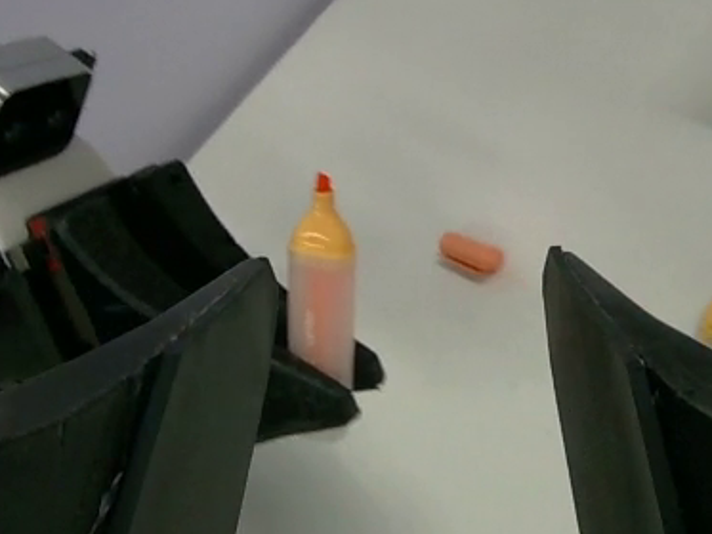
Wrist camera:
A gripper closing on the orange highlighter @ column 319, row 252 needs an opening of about 2.3 centimeters.
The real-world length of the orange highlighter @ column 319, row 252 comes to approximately 6.9 centimeters.
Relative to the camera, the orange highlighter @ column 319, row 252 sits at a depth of 25.6 centimeters.
